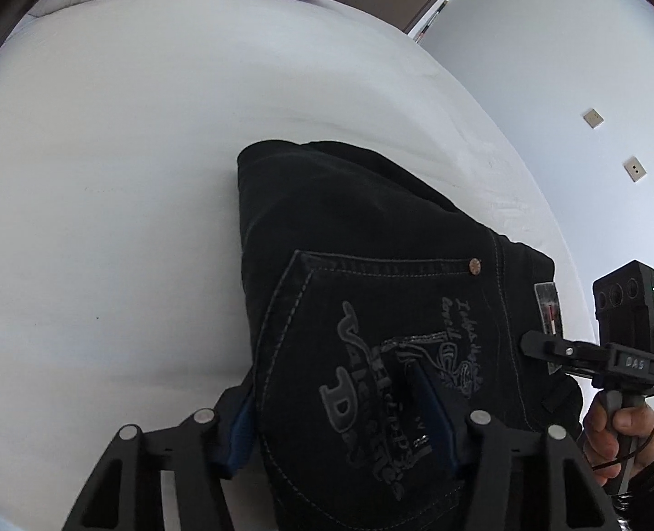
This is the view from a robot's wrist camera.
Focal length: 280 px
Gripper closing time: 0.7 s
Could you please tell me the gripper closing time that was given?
0.7 s
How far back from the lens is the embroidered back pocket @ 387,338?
10.8 centimetres
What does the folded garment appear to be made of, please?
Dark denim-like fabric
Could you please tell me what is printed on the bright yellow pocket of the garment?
The pocket is black, not yellow; it has grey lettering.
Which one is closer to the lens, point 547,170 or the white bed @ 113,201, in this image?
the white bed @ 113,201
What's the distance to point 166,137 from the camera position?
14.5 centimetres
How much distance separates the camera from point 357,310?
10.6 centimetres
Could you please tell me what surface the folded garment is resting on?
It is resting on a white, sheet-covered surface that looks like a bed.
